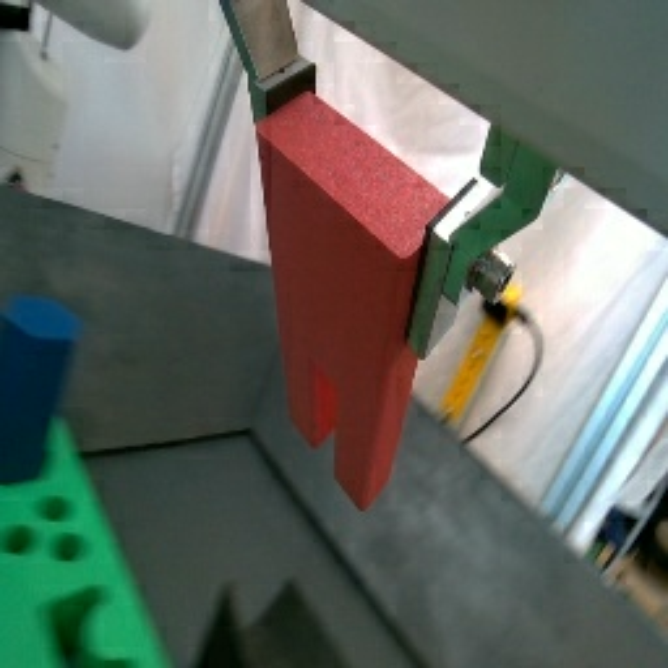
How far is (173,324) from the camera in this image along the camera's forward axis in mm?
533

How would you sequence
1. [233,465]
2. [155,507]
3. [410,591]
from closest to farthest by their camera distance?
[155,507]
[410,591]
[233,465]

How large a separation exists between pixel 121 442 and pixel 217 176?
0.709m

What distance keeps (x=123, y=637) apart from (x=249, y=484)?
270 mm

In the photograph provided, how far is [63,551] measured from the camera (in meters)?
0.308

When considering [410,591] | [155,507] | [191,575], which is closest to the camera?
[191,575]

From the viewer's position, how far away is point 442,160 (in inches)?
29.08

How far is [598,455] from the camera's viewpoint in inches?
21.03

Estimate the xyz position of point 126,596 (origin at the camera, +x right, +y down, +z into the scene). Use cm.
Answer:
(-14.4, 14.1, 29.2)

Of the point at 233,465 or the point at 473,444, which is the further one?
the point at 473,444

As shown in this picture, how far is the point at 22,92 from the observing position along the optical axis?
0.508 meters

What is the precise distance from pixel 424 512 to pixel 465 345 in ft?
0.764

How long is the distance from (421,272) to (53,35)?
1.029 m

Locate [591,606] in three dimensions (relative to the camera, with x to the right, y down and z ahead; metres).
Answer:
(0.302, 0.231, 0.460)

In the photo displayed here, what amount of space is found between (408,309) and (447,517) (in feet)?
1.522

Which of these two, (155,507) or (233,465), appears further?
(233,465)

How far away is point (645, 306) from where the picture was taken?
0.539 metres

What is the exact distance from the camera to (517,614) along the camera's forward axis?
0.463 meters

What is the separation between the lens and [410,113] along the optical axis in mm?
781

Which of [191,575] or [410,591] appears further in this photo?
[410,591]

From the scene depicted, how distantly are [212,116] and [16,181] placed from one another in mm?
554

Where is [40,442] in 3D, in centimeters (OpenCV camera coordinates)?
(-22.3, 6.2, 31.5)

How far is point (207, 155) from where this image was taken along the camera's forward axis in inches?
40.23
